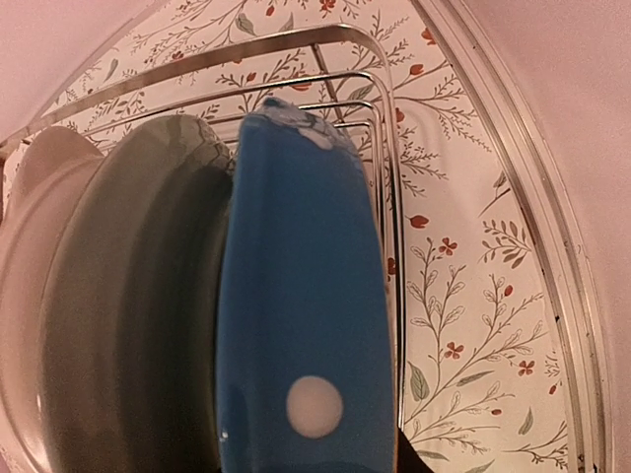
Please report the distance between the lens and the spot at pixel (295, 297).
6.3cm
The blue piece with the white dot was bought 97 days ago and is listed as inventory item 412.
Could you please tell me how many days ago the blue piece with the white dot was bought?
It was bought 97 days ago.
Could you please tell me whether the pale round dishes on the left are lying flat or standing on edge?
They are standing on edge.
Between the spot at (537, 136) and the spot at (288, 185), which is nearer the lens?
the spot at (288, 185)
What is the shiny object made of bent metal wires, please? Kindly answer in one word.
Rack
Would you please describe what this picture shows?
Several pale dishes and a glossy blue piece with a white dot sit in a metal wire rack, with a floral-patterned surface behind them.
